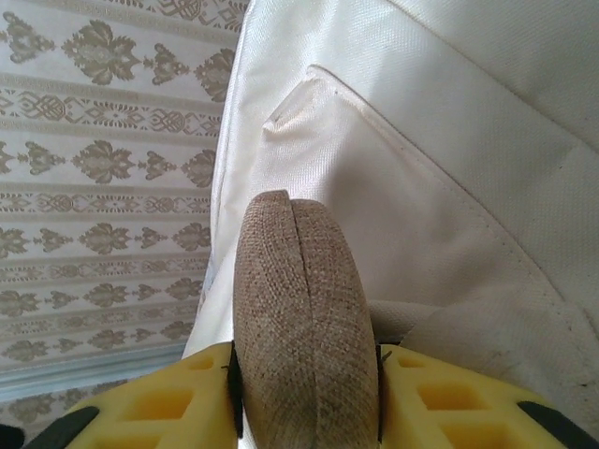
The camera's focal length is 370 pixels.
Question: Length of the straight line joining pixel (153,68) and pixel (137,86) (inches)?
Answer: That's roughly 1.1 inches.

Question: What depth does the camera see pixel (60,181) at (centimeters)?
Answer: Roughly 47.4 centimeters from the viewpoint.

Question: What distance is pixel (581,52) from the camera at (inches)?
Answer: The depth is 3.6 inches.

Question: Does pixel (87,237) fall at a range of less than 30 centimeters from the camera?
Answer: No

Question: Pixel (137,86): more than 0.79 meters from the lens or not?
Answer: No

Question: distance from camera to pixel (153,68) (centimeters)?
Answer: Roughly 42.0 centimeters from the viewpoint.

